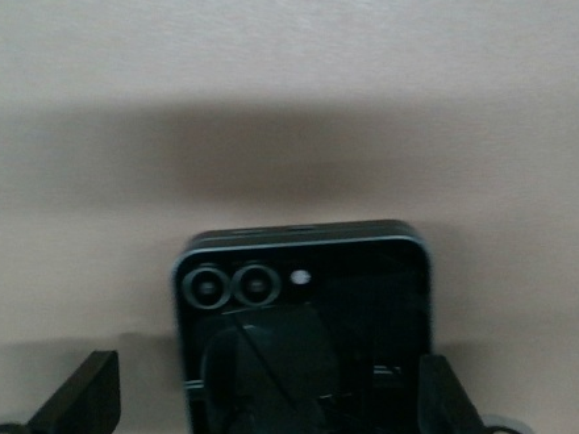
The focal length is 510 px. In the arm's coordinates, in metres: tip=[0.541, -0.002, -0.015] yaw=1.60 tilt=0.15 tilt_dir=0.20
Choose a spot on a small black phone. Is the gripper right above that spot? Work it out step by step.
Small black phone: at (305, 345)
Spot straight below the gripper: (270, 365)
Gap right in the image ≈ 0.011 m
Gap up in the image ≈ 0.020 m
Image right, in the arm's axes = (cos(yaw), sin(yaw)) = (cos(1.60), sin(1.60)) = (-0.029, 1.000)
Image up, in the arm's axes = (-sin(yaw), cos(yaw)) = (-1.000, -0.029)
Move = gap right · image right + gap up · image up = 0.011 · (-0.029, 1.000) + 0.020 · (-1.000, -0.029) = (-0.020, 0.010) m
New position = tip + move = (0.541, -0.002) + (-0.020, 0.010) = (0.521, 0.008) m
Length of the move = √((-0.020)² + 0.010²) = 0.022 m
Lined up (within 0.02 m)? 0.022 ≥ 0.02, so no
